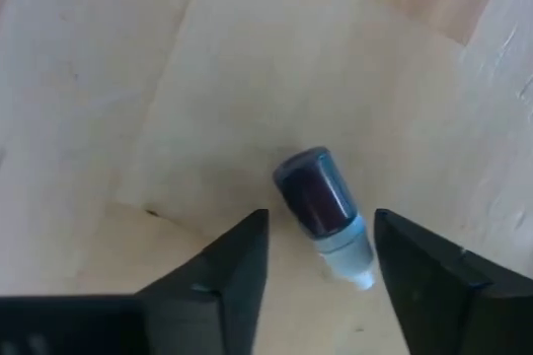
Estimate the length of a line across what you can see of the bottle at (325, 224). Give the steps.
Actual size ~ 1.6 cm
Edge pixels: (307, 234), (356, 209)
Apparent size = sqrt((356 - 307)**2 + (234 - 209)**2) = 55 px
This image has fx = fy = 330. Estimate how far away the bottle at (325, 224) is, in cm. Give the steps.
Depth = focal length * actual size / apparent size = 330 * 1.6 / 55 = 9.6 cm
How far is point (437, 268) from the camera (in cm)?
6.8
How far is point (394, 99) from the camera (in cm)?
10.7
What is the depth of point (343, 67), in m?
0.103
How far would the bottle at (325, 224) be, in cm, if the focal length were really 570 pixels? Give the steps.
Depth = focal length * actual size / apparent size = 570 * 1.6 / 55 = 16.6 cm
